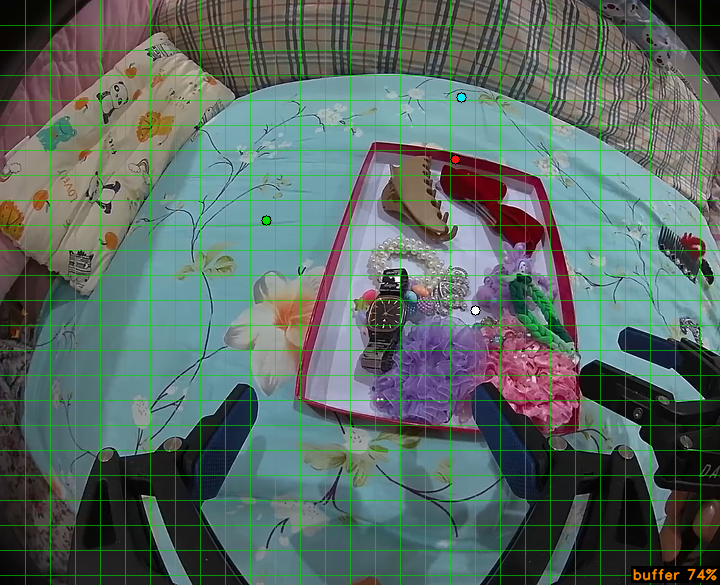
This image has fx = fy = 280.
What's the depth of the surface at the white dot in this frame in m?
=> 0.24 meters
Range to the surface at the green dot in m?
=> 0.28 meters
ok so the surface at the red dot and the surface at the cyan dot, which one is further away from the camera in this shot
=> the surface at the cyan dot
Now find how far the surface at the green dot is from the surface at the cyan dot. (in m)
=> 0.38 meters
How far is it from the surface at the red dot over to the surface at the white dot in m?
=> 0.19 meters
